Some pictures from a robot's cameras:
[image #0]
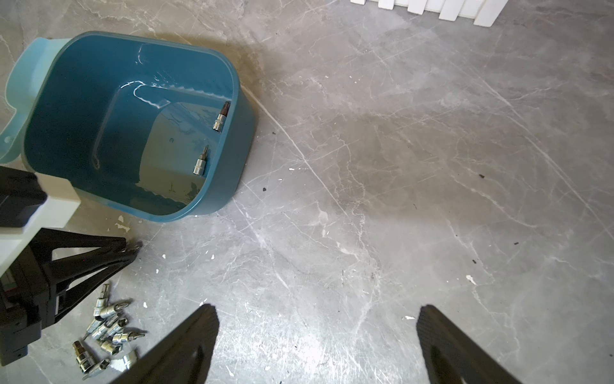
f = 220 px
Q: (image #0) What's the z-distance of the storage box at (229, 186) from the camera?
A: About 23.4 centimeters.
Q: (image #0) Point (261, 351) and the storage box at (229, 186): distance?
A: My estimate is 16.6 centimeters.
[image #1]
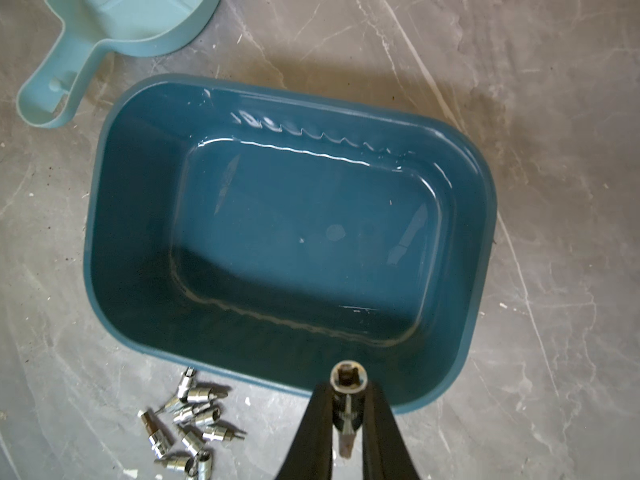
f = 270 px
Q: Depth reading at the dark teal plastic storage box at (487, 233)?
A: Around 15.1 centimeters.
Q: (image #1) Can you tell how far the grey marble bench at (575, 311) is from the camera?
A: Around 19.7 centimeters.
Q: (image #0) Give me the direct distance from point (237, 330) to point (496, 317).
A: About 25.7 centimeters.
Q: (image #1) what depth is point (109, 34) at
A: Roughly 25.7 centimeters from the viewpoint.
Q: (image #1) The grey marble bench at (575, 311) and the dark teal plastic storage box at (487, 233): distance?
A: About 12.7 centimeters.
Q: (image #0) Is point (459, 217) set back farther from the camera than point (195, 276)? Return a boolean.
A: False
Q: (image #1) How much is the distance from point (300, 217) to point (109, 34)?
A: 23.1 centimeters or so.
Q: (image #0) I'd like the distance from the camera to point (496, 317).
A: Point (496, 317) sits about 20.0 centimeters away.
